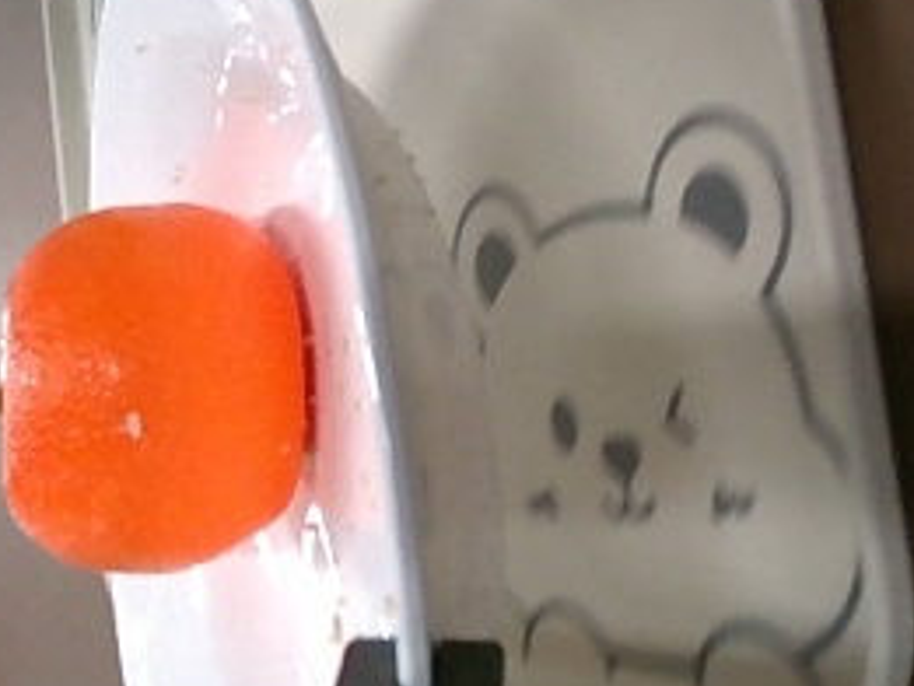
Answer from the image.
The real-world width of the orange near (x=155, y=358) is close to 5 cm.
By my estimate, the orange near (x=155, y=358) is 23 cm from the camera.
